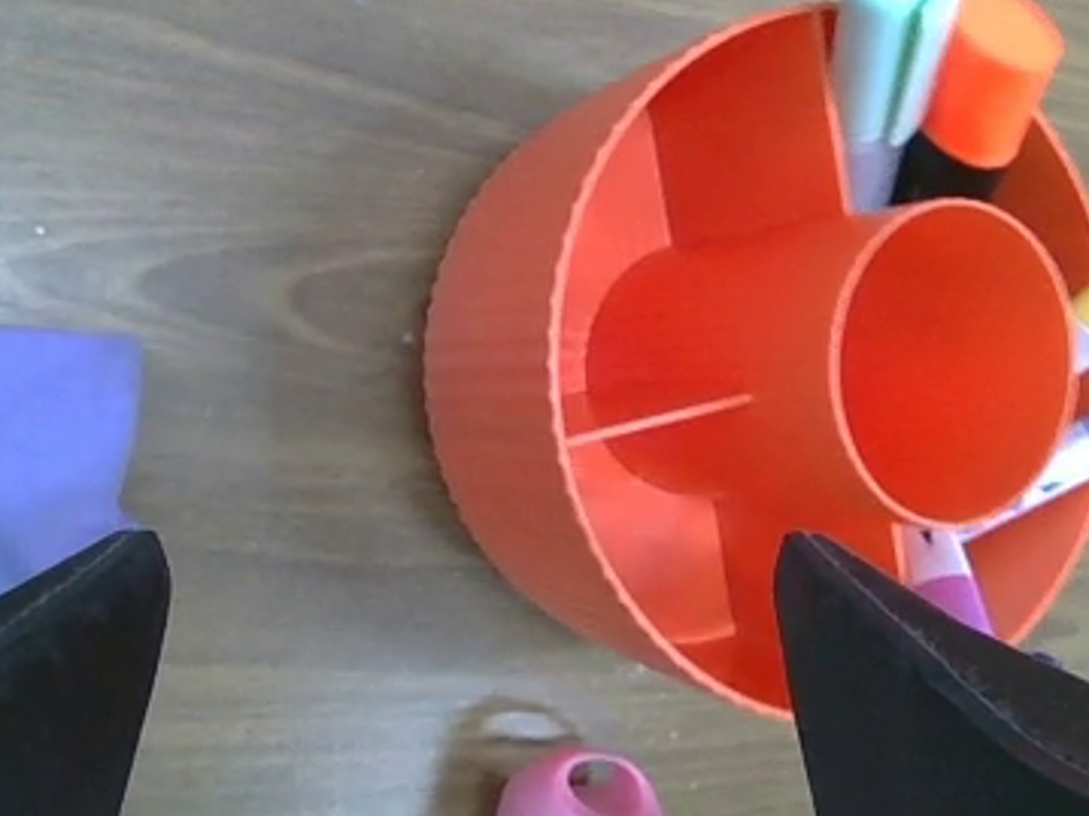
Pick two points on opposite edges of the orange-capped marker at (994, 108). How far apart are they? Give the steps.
Physical size ~ 2.0 cm
Opposite edges: (936, 87), (1029, 122)
Apparent size = sqrt((1029 - 936)**2 + (122 - 87)**2) = 99 px
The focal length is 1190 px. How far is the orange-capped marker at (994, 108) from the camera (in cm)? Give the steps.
Distance = focal length * physical size / apparent size = 1190 * 2.0 / 99 = 24.0 cm
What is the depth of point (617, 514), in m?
0.301
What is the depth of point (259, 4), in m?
0.286
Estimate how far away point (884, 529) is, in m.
0.252
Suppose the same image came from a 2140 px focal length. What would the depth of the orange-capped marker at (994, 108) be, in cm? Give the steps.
Distance = focal length * physical size / apparent size = 2140 * 2.0 / 99 = 43.2 cm
